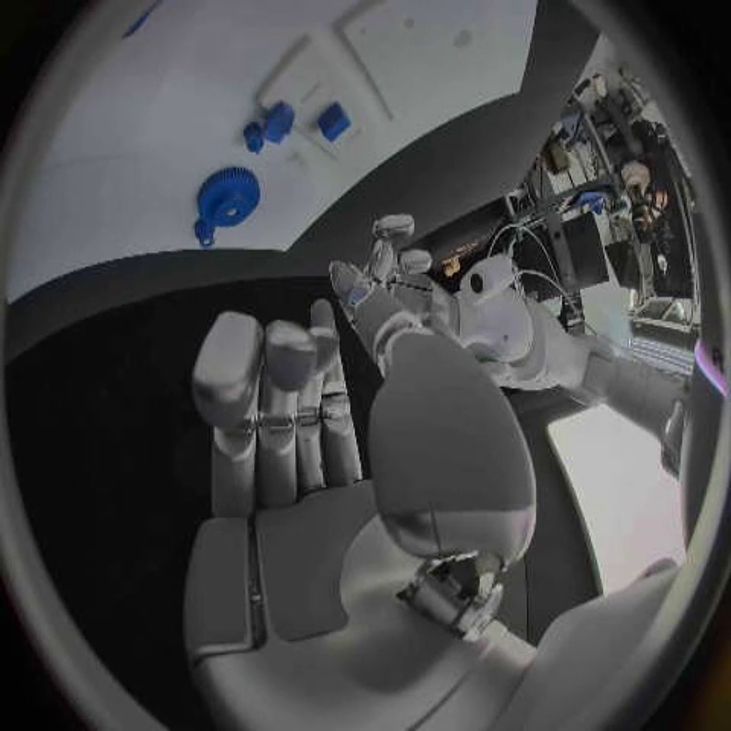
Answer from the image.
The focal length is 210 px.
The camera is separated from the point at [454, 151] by 22 centimetres.
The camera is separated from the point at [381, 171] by 23 centimetres.
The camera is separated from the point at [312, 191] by 21 centimetres.
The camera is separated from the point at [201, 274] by 24 centimetres.
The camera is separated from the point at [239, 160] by 12 centimetres.
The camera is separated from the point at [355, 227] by 37 centimetres.
